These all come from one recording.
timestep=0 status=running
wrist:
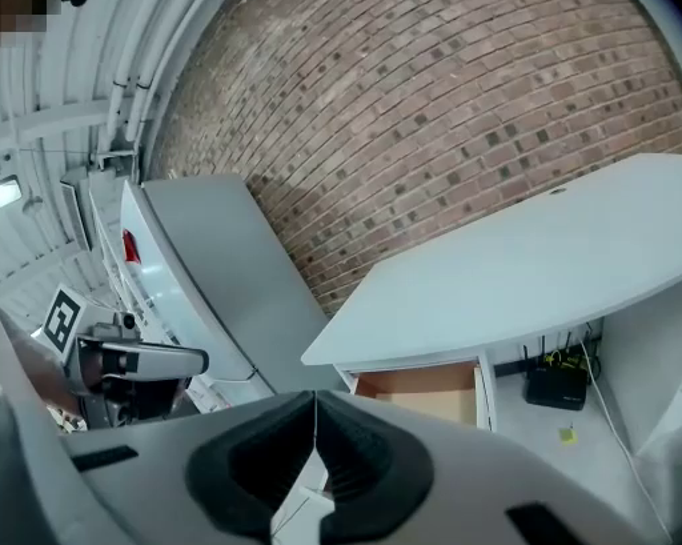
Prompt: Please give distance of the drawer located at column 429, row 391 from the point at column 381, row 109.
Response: 36.3 inches.

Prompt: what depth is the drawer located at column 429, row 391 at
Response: 16.9 inches.

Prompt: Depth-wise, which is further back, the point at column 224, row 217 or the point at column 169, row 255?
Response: The point at column 224, row 217.

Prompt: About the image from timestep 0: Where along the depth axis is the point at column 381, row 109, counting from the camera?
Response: 25.9 inches.

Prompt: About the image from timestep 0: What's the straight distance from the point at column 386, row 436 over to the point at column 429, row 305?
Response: 13.6 inches.

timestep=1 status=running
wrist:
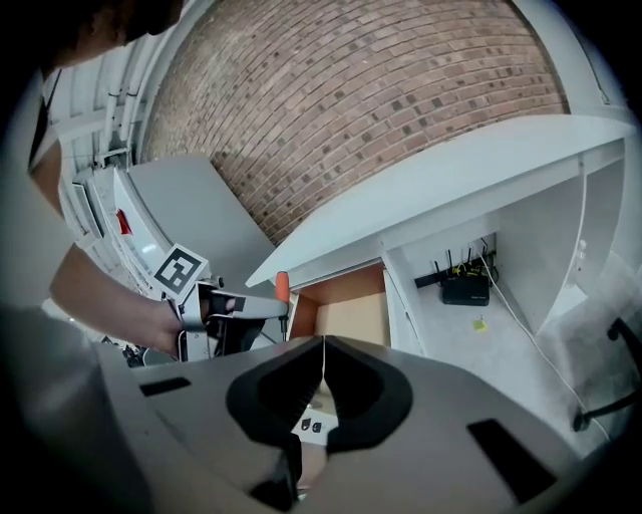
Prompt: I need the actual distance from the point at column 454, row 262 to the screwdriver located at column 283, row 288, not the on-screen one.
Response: 37.3 inches.

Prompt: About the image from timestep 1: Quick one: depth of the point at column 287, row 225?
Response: 37.5 inches.

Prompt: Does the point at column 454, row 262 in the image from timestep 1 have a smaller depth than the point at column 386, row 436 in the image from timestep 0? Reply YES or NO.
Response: NO.

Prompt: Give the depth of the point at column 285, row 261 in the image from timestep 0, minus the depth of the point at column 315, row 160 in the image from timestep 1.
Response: 11.4 inches.

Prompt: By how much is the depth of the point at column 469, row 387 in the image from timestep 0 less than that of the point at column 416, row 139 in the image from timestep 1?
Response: 5.3 inches.

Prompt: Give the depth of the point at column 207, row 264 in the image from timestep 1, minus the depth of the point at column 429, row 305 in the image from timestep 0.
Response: -8.0 inches.

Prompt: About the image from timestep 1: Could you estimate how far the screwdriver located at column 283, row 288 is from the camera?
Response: 9.2 inches.

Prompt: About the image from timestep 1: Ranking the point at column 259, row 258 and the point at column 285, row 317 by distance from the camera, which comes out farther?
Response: The point at column 259, row 258.

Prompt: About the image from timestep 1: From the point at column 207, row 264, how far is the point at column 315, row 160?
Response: 28.9 inches.

